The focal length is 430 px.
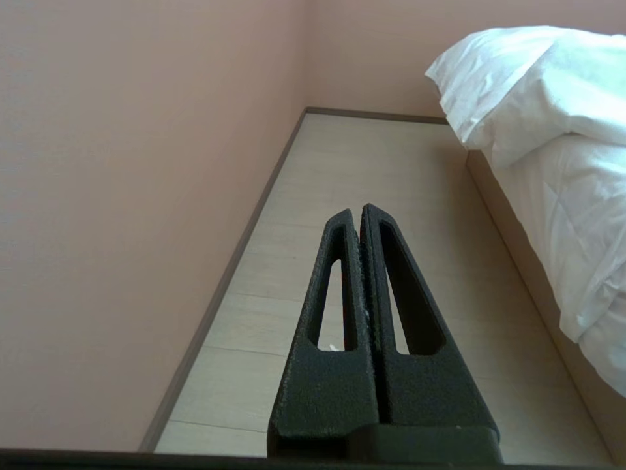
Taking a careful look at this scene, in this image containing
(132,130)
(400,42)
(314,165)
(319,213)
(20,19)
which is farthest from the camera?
(400,42)

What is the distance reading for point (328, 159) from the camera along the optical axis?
6.598ft

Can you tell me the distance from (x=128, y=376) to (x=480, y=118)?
907 millimetres

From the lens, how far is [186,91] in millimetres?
799

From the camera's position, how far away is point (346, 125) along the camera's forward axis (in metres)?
2.472

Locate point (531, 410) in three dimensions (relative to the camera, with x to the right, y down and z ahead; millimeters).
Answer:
(462, 371, 872)

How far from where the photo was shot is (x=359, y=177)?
6.069ft

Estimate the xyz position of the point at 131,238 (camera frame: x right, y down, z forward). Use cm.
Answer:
(-27.4, 0.6, 64.5)

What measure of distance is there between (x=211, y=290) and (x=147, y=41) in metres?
0.606

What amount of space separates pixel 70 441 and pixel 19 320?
204mm

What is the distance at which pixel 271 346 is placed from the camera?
99.9cm

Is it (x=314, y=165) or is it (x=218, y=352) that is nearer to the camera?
(x=218, y=352)

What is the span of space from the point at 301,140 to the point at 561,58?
5.157 ft

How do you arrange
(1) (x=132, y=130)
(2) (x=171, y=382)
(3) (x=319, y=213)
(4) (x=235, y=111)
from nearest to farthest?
1. (1) (x=132, y=130)
2. (2) (x=171, y=382)
3. (4) (x=235, y=111)
4. (3) (x=319, y=213)

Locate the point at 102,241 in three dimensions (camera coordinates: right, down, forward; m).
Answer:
(-0.281, 0.009, 0.571)

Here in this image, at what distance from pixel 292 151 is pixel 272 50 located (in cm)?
64.6

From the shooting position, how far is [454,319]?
1.098 m

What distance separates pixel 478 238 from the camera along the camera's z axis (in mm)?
1462

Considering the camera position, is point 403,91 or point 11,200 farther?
point 403,91

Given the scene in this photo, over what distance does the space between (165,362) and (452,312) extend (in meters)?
0.729

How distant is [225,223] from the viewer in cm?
114.1

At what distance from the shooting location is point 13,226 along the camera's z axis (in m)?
0.414

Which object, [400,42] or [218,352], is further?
[400,42]
